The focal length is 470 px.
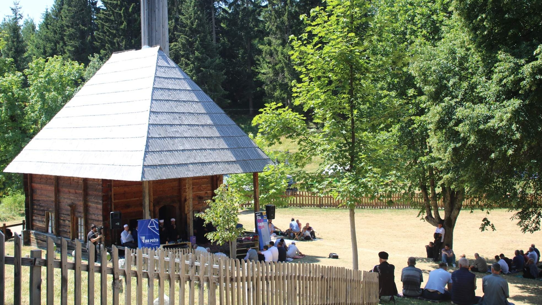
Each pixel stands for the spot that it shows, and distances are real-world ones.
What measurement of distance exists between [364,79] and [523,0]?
507cm

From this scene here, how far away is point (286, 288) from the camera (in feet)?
27.0

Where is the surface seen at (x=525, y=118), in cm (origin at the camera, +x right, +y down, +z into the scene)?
(634, -83, 1158)

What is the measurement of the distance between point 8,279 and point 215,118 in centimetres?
924

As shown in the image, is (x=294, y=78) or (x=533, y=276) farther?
(x=294, y=78)

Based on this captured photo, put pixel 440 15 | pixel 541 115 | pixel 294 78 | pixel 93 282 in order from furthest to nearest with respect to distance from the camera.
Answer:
pixel 294 78 > pixel 440 15 > pixel 541 115 > pixel 93 282

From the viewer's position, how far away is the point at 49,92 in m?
28.8

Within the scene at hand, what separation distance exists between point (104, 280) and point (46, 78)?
88.7 ft

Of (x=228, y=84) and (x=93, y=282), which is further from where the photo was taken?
(x=228, y=84)

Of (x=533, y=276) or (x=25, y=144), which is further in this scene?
(x=25, y=144)

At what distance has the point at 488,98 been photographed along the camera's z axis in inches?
489

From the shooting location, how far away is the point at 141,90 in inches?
672

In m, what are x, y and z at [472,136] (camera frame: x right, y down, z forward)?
(5.32, -0.42, 12.29)

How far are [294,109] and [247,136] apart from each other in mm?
32702

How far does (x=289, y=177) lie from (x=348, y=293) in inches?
122

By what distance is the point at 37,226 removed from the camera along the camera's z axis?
1884cm

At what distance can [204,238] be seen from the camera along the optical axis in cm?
1731

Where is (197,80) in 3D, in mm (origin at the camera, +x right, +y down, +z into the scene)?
(-8062, -7836, 50781)

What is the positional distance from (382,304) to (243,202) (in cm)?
522

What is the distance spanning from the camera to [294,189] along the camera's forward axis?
35.4 metres

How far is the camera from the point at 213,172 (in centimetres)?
1551

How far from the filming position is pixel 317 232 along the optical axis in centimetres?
2366

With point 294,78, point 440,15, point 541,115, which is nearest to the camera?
point 541,115
